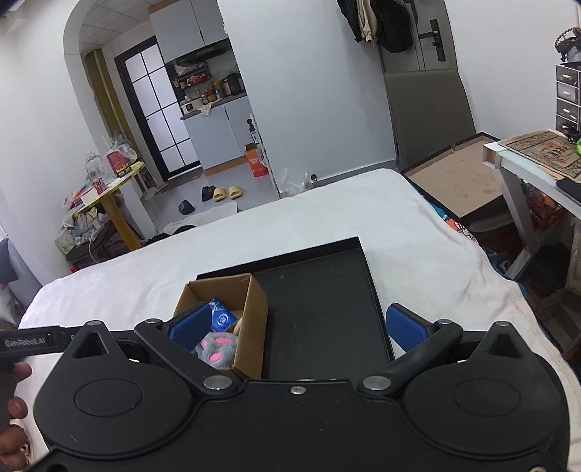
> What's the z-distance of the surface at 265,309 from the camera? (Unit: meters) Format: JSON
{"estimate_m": 0.511}
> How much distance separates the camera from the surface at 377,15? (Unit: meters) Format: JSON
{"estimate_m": 1.026}
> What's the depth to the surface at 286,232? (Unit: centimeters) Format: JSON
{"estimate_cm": 76.9}
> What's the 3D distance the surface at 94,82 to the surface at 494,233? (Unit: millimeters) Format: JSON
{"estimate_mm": 3988}
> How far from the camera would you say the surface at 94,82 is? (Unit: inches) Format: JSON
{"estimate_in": 87.4}
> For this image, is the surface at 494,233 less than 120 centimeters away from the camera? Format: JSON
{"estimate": true}
